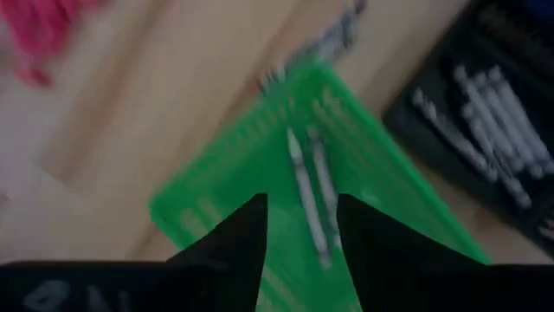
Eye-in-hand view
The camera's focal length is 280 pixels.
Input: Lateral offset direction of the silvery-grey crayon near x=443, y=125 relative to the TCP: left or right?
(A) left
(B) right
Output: (B)
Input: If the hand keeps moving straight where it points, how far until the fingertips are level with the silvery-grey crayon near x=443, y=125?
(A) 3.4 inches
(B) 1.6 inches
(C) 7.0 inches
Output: (A)
